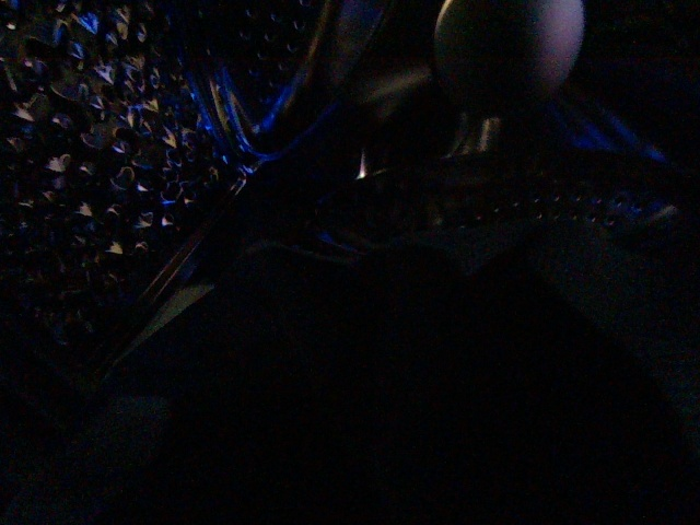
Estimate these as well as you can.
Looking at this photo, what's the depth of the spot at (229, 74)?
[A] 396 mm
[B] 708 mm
A
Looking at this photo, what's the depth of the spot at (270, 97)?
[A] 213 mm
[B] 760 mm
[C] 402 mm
C
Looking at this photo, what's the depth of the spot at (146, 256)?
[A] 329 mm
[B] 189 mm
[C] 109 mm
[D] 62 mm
A
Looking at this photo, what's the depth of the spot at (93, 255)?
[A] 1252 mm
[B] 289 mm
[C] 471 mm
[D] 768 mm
B
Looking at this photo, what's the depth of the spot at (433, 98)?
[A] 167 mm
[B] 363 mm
B
